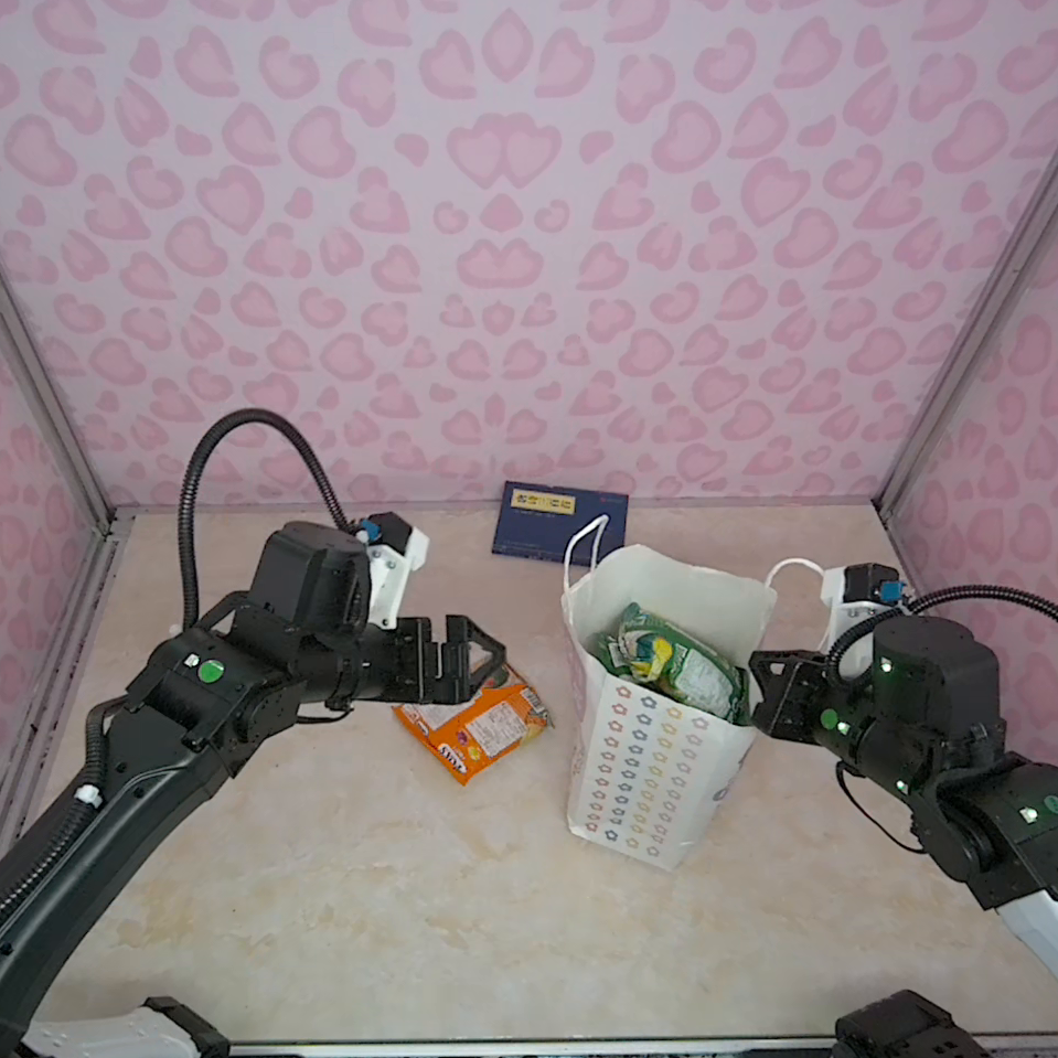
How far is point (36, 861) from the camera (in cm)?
42.6
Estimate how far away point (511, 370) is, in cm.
109.0
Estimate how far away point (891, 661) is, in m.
0.525
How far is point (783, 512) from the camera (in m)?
1.232
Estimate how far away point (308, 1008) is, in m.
0.804
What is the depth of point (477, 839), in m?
0.909
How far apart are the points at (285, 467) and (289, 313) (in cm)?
25.1
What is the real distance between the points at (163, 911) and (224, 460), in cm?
61.5
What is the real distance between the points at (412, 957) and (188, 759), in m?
0.476
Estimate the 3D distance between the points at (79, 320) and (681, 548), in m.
0.862
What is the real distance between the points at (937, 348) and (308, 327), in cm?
81.3
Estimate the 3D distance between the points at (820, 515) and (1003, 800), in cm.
81.5
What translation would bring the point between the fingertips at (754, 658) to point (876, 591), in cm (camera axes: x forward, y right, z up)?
-11.3, 5.0, 6.0
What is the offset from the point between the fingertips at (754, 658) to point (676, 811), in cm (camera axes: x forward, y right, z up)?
7.1, -4.9, -15.6
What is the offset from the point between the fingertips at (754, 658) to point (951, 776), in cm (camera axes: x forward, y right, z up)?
-21.6, 4.4, -5.3
